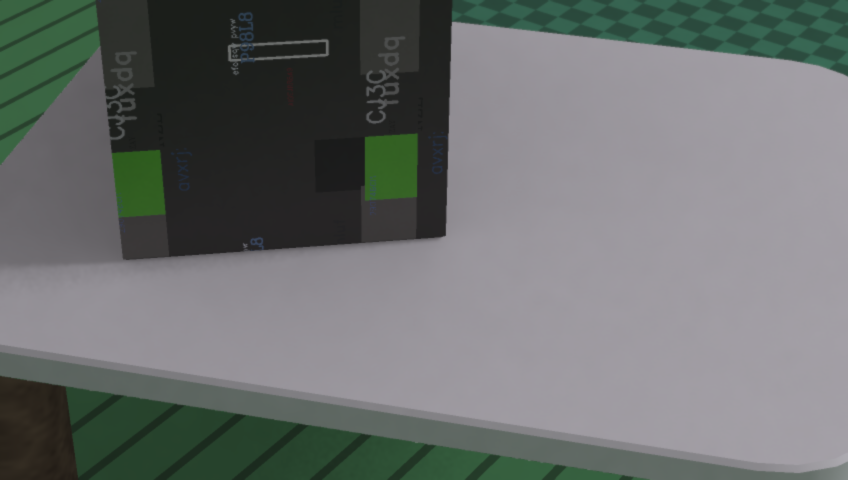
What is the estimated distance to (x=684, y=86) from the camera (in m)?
0.409

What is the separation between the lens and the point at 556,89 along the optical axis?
407 mm

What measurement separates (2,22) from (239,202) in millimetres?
283

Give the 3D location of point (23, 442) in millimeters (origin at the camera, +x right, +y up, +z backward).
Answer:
(-83, -42, -340)

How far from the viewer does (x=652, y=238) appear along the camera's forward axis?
35.3 cm

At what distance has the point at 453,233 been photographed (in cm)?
35.3

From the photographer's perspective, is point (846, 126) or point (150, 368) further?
point (846, 126)

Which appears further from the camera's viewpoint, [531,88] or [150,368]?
[531,88]

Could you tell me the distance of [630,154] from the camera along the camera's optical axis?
1.252ft

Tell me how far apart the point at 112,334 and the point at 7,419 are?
33mm

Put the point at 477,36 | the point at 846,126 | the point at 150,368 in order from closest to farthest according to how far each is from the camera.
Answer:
the point at 150,368, the point at 846,126, the point at 477,36

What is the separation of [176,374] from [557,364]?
0.073m

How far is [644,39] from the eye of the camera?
261.0cm

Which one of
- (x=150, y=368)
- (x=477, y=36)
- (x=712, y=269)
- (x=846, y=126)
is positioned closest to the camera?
(x=150, y=368)

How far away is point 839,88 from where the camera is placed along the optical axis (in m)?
0.409

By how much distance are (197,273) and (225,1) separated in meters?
0.059

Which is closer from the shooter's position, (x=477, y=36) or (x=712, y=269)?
(x=712, y=269)

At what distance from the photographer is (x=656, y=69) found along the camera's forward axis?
416mm

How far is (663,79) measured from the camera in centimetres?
41.2

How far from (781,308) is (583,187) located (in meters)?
0.058

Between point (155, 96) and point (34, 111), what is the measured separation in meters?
0.227

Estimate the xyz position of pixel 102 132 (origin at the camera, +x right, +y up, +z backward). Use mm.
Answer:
(-75, 25, -386)

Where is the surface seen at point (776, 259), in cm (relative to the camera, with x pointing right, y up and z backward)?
(7.4, -0.4, -34.7)
